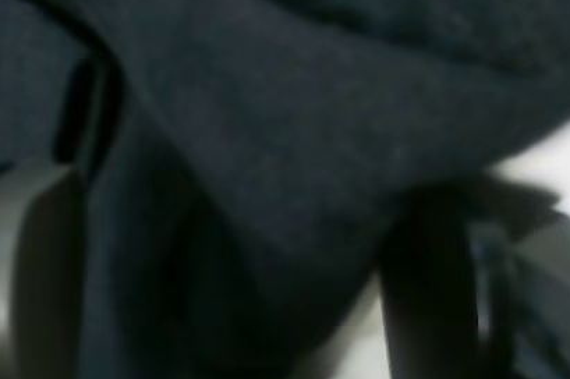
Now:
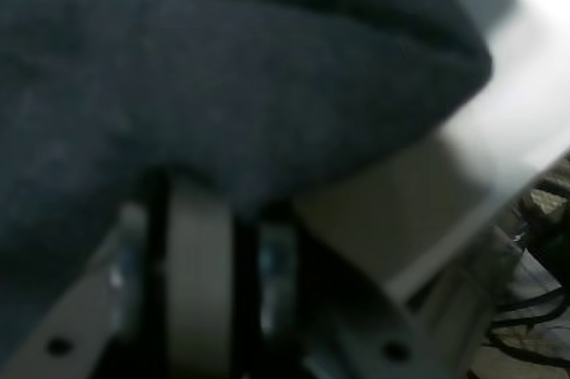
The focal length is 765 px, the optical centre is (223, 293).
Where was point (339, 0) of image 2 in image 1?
moved
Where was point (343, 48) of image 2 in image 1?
moved
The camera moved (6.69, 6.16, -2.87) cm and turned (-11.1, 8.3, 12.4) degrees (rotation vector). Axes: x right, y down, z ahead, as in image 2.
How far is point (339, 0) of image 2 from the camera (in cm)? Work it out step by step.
Same point in image 1: it moved, so can't triangulate
Estimated depth: about 11.0 cm
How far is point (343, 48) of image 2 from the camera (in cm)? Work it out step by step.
Same point in image 1: it moved, so can't triangulate
Estimated depth: about 10.7 cm
